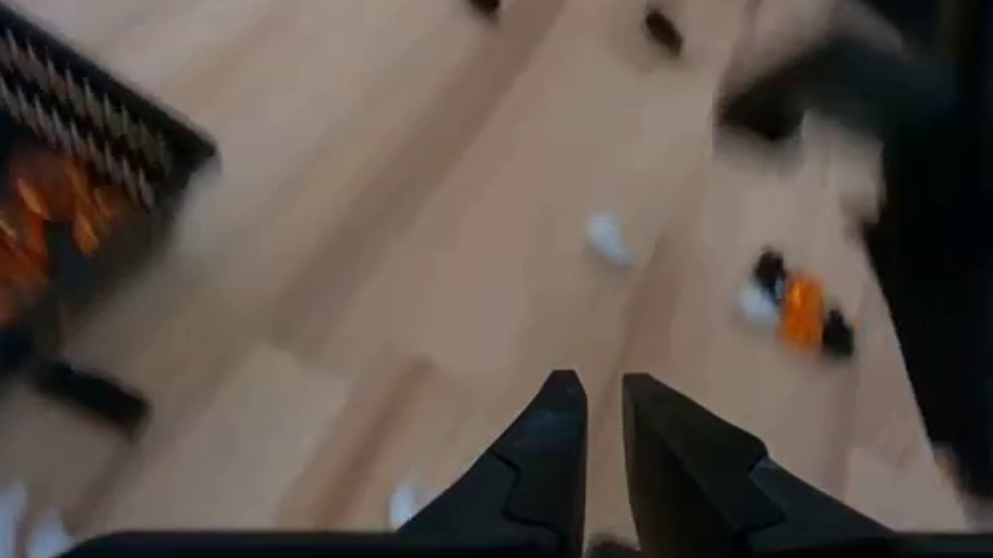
How far forward along the gripper's pointing direction does the black basket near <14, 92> sit relative to the gripper's fingertips? Round it. Use a full sentence.
Moving straight along its axis, the tool tip reaches the level of the black basket after 14 cm.

Where do I need to move, side to side and up and down, to be pointing at the black basket? Round it. Use a full sentence.
Before approaching the black basket, the arm must first move 20 cm to the left and 5 cm up.

How far do the arm's fingertips sit from the orange rounded decoration near <802, 299>? Round it. Use a full sentence.
Distance from the claw tips to the orange rounded decoration near <802, 299> is estimated at 27 cm.

